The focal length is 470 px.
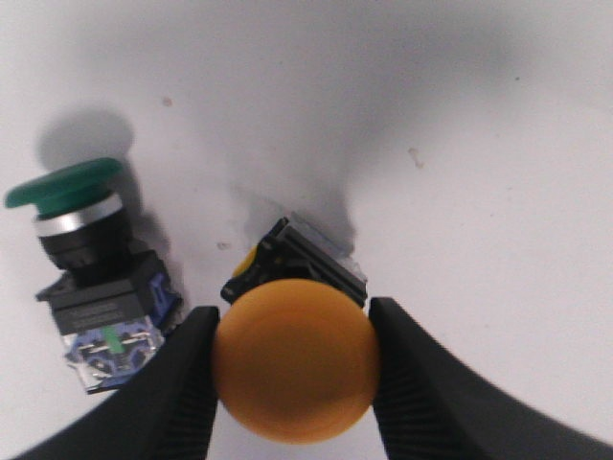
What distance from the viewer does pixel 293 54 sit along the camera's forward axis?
0.175 m

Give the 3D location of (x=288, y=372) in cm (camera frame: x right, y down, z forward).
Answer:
(-0.4, 3.3, 9.7)

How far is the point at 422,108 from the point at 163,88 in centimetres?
9.9

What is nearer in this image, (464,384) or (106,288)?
(464,384)

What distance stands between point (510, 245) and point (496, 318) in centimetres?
3.1

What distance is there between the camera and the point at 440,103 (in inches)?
6.94

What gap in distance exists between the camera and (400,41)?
0.172 m

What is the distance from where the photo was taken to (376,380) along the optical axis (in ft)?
0.339

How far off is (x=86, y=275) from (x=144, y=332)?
0.028m

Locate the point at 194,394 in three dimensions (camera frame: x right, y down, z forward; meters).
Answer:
(-0.021, 0.035, 0.090)

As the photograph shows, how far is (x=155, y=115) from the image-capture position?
0.602 ft

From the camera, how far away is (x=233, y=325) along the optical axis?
103 mm

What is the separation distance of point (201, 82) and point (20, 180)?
3.35 inches

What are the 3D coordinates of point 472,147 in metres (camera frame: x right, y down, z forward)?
(0.063, -0.023, 0.179)

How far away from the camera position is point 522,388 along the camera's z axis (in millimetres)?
201

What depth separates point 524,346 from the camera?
7.73 inches

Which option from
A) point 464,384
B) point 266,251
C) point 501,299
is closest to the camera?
point 464,384

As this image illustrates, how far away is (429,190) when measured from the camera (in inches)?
7.23

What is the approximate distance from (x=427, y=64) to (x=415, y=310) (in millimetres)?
98

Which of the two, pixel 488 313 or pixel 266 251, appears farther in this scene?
pixel 488 313

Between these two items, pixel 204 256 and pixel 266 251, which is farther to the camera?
pixel 204 256

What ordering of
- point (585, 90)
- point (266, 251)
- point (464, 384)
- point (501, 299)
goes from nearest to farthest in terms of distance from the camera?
1. point (464, 384)
2. point (266, 251)
3. point (585, 90)
4. point (501, 299)

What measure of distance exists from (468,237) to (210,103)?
114 mm
